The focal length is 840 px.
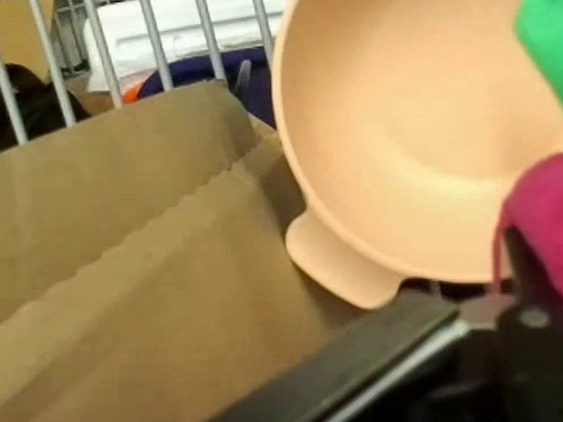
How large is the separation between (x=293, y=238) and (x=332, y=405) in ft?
0.52

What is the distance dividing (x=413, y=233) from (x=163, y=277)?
0.09 m

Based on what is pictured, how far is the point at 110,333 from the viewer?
18.2 centimetres

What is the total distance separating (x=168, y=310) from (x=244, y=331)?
0.03 m

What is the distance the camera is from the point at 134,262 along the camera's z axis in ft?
0.65

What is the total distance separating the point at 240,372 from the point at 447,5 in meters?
0.13

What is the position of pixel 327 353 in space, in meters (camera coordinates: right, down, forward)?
(0.007, 0.020, 0.117)

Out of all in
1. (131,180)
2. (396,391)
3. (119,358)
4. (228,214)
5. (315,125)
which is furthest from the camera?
(315,125)

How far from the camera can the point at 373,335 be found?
12.1 centimetres

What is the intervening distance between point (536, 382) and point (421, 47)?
0.616 feet

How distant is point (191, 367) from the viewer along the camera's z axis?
201mm

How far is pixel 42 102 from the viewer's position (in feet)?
2.32

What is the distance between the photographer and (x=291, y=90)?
0.26m

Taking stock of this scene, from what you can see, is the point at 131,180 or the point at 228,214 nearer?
the point at 131,180

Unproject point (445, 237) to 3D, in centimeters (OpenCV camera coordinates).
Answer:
(5.1, 0.8, 25.9)

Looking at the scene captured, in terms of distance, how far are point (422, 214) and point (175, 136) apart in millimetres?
82

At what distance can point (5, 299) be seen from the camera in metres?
0.16

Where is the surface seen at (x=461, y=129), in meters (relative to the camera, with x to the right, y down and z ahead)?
(0.060, -0.027, 0.276)

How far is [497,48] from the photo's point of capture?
10.43 inches

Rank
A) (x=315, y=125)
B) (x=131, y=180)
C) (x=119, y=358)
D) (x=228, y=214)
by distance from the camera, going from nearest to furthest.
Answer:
1. (x=119, y=358)
2. (x=131, y=180)
3. (x=228, y=214)
4. (x=315, y=125)

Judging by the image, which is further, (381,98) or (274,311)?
(381,98)

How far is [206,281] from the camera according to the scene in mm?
219

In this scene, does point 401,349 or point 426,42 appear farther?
point 426,42
